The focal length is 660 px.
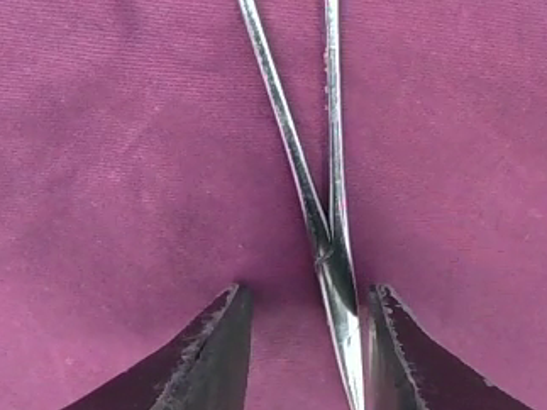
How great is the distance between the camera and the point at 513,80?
128 mm

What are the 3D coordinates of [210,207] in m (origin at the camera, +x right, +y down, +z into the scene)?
(-0.013, 0.000, 0.140)

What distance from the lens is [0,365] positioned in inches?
6.18

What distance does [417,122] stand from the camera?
133 mm

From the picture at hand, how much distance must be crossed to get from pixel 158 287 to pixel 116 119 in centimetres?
3.9

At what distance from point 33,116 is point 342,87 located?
0.195 ft

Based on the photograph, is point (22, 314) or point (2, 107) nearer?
point (2, 107)

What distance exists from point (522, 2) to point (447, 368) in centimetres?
7.2

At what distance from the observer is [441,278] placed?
15.1cm

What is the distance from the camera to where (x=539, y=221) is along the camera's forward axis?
0.15 metres

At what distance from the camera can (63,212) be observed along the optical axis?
140 mm

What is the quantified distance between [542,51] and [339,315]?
0.240ft

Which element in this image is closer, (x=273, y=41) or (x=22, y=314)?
(x=273, y=41)

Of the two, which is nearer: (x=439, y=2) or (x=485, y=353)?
(x=439, y=2)

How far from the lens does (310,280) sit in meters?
0.15

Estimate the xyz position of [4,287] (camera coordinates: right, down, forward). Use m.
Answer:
(-0.057, 0.017, 0.147)

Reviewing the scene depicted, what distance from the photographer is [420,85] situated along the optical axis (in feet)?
0.42

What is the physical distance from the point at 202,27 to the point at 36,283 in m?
0.07

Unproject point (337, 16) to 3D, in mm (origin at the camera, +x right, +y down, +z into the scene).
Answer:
(12, -35, 122)

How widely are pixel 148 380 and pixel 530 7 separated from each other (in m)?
0.10

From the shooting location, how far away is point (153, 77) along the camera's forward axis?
127mm
